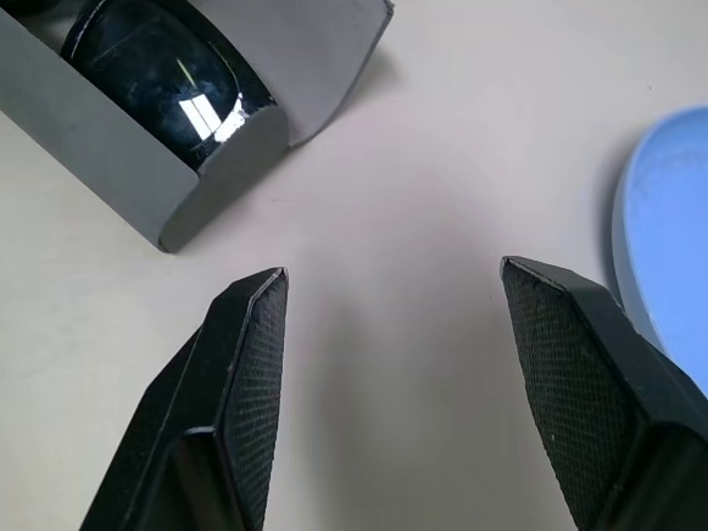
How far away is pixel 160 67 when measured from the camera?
0.140 meters

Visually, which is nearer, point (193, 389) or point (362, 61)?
point (193, 389)

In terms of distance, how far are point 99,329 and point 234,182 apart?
0.059 metres

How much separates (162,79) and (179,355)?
10.3 centimetres

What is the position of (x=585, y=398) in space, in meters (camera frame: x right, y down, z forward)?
(0.033, 0.019, 0.069)

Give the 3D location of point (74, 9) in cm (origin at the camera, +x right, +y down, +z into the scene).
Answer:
(-8.8, -8.1, 14.6)

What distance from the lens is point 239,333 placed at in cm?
7.0

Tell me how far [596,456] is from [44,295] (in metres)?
0.138

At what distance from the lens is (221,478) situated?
62 millimetres

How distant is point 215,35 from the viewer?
5.82 inches

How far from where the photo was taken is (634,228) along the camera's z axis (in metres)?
0.200

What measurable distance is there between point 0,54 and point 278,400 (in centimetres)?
12.2

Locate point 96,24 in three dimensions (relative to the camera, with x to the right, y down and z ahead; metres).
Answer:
(-0.077, -0.073, 0.139)

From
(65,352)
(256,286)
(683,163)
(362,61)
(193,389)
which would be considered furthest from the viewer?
(683,163)

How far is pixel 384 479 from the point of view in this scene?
135mm

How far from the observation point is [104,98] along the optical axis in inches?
4.92

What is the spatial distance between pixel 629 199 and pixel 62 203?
0.205 m

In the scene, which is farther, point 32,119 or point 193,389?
point 32,119

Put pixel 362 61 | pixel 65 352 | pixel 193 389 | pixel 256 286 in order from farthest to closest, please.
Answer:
pixel 362 61 → pixel 65 352 → pixel 256 286 → pixel 193 389

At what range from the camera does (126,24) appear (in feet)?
0.462

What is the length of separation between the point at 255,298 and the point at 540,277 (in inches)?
1.95

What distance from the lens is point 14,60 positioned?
4.95 inches

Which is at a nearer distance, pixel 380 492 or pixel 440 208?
pixel 380 492
